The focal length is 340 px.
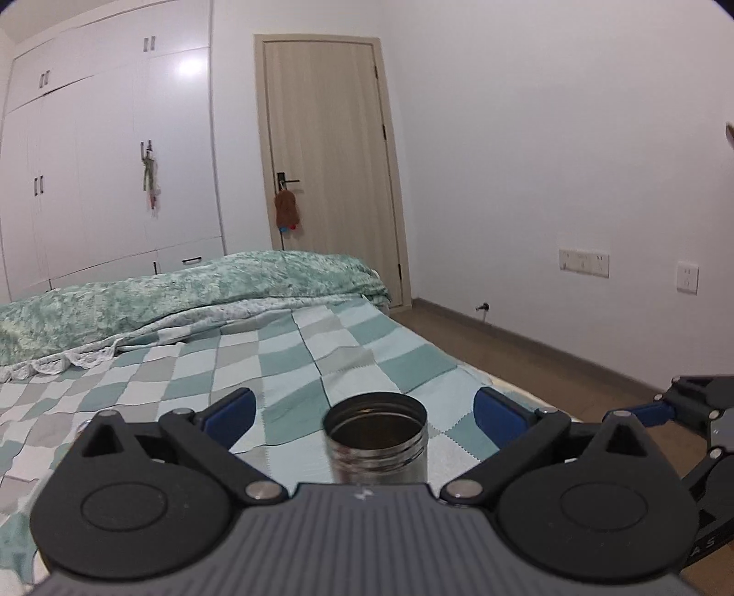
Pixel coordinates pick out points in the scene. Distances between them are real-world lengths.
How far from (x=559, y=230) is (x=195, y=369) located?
1.381 meters

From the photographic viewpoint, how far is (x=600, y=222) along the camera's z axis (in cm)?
105.0

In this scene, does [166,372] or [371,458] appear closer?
[371,458]

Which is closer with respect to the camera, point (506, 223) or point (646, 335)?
point (646, 335)

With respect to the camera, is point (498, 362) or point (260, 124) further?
point (260, 124)

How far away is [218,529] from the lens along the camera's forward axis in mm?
46

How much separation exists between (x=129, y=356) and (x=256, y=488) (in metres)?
0.865

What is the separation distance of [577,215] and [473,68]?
938 millimetres

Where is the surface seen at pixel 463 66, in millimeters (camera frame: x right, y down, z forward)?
(506, -1267, 1444)

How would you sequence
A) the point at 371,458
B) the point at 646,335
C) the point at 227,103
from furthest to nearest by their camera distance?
1. the point at 227,103
2. the point at 646,335
3. the point at 371,458

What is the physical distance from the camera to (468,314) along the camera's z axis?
1961 millimetres

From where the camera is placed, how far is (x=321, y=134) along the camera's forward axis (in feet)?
6.580

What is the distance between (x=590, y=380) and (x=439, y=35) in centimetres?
196.8

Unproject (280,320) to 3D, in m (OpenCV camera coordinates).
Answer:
(-0.225, 0.039, 0.869)

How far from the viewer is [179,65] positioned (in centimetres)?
153.4

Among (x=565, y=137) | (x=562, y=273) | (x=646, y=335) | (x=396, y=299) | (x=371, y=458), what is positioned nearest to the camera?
(x=371, y=458)

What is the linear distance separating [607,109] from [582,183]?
0.325 metres

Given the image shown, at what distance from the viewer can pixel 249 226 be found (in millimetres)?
1966

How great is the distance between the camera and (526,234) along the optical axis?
1.427 meters

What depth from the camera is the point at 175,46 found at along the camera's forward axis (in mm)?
1475

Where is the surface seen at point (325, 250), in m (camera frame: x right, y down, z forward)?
(-0.267, -0.357, 2.183)

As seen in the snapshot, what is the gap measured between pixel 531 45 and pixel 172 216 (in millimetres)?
2093

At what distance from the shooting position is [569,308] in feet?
4.193
